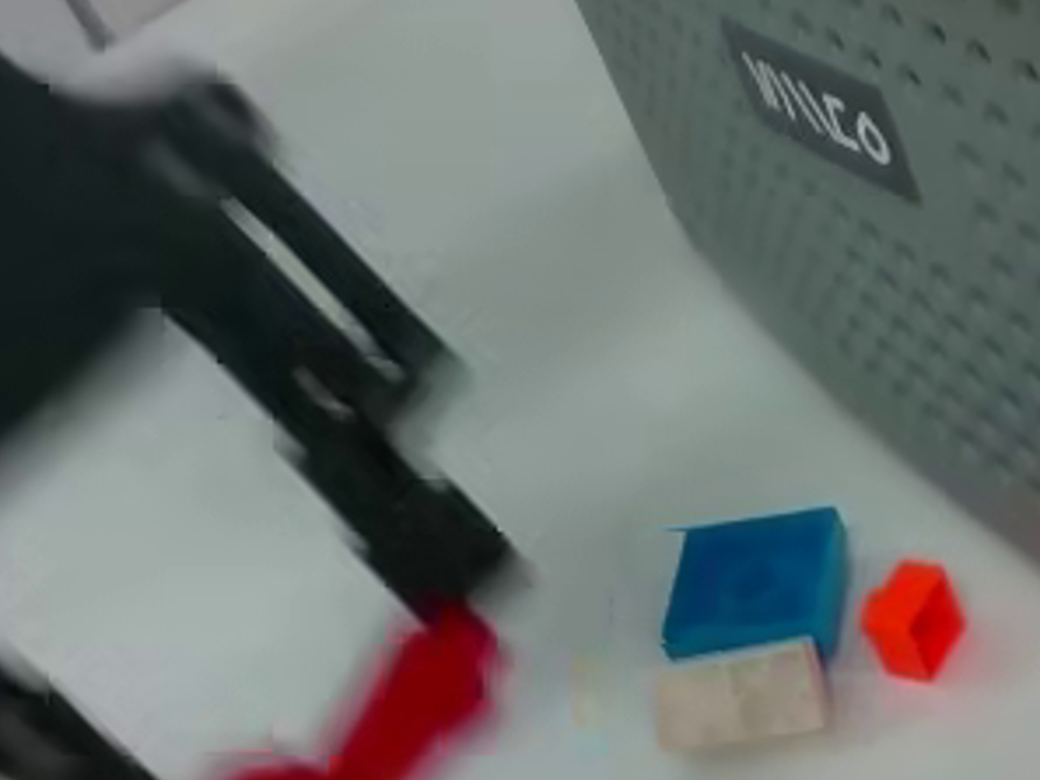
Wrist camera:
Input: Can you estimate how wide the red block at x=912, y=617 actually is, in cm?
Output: roughly 1.8 centimeters
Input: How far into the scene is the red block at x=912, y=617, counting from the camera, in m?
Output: I'd estimate 0.377 meters.
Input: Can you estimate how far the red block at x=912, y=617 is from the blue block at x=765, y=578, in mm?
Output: My estimate is 37 millimeters.
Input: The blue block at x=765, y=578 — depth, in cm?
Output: About 40.6 centimeters from the camera.
